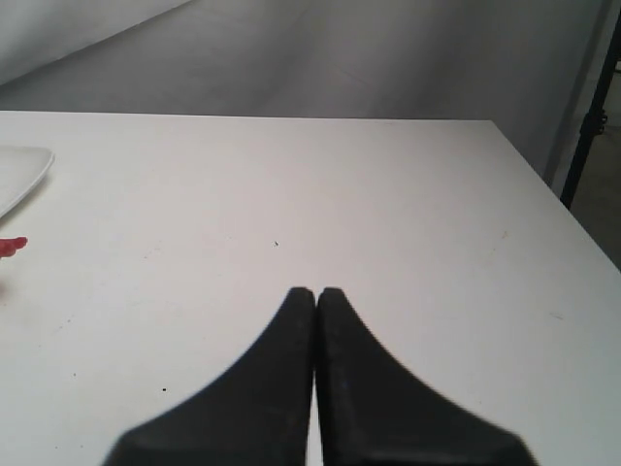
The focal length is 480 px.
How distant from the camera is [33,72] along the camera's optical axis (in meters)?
0.873

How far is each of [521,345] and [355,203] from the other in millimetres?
213

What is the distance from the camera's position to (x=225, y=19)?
828mm

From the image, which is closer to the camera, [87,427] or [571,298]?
[87,427]

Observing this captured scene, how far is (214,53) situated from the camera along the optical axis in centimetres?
86.1

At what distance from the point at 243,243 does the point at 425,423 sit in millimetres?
386

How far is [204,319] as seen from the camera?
360mm

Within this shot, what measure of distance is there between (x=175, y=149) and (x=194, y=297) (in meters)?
0.266

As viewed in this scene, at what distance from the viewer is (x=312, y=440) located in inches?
11.22

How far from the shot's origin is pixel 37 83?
0.881 m

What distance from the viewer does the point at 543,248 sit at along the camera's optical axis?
450 mm

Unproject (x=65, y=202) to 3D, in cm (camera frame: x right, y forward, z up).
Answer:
(-24.3, 48.1, 1.1)

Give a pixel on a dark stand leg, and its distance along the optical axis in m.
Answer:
(587, 127), 0.905 m

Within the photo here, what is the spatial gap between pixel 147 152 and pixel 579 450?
0.507 m

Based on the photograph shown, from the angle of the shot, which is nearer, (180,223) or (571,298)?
(571,298)

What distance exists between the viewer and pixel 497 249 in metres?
0.446

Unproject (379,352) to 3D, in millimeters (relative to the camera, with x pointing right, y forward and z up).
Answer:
(12, 85, -25)

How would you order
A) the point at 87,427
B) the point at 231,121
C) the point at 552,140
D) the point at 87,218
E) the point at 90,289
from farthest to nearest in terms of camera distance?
the point at 552,140 > the point at 231,121 > the point at 87,218 > the point at 90,289 > the point at 87,427
